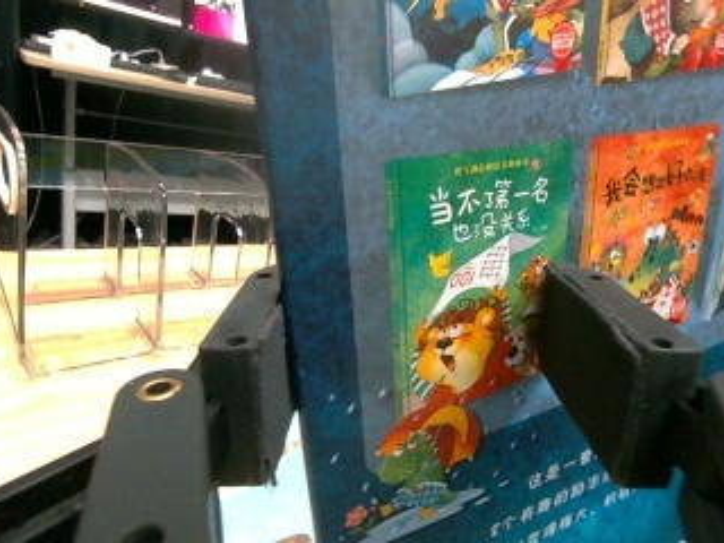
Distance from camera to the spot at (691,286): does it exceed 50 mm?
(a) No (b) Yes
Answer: b
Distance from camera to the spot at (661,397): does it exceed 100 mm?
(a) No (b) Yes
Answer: a
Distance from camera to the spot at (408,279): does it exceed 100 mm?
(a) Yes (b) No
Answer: b
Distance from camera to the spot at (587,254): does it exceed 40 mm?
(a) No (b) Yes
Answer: b
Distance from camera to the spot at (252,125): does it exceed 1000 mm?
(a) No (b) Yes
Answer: b
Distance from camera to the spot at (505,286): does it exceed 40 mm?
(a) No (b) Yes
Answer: b
